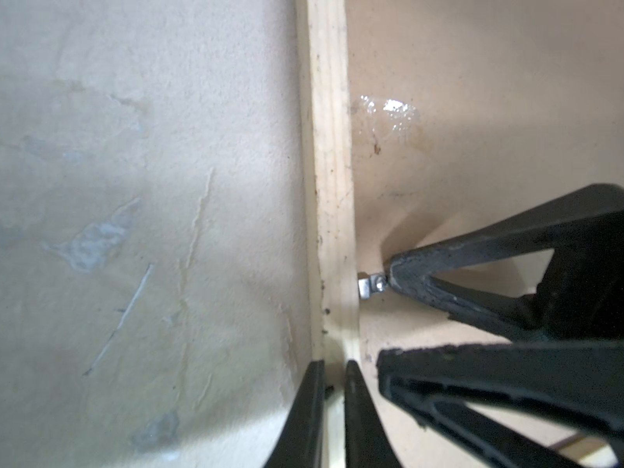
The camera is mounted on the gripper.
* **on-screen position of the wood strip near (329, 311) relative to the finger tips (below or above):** above
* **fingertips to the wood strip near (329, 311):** 22 mm
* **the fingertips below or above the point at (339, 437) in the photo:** above
